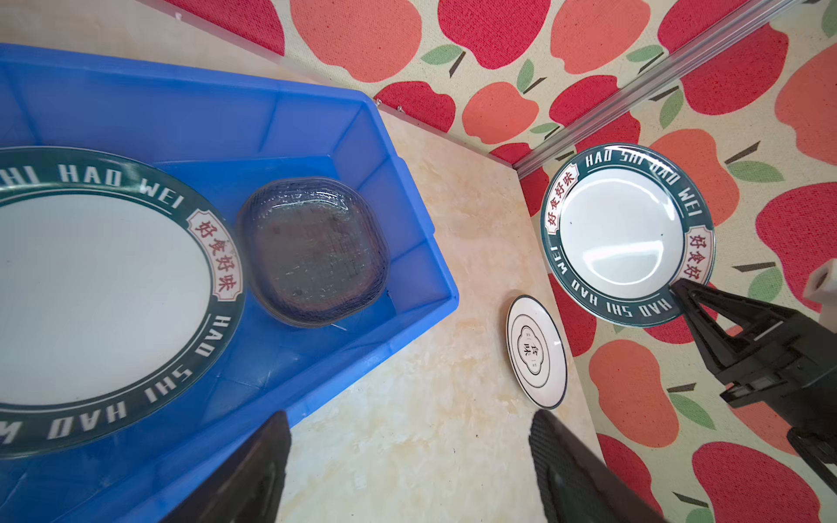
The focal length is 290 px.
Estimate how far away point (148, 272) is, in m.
0.214
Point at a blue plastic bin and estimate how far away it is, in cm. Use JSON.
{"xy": [231, 131], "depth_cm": 26.6}
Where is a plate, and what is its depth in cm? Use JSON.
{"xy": [123, 284], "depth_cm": 20.3}
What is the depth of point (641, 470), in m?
0.572
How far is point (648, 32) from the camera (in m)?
0.510
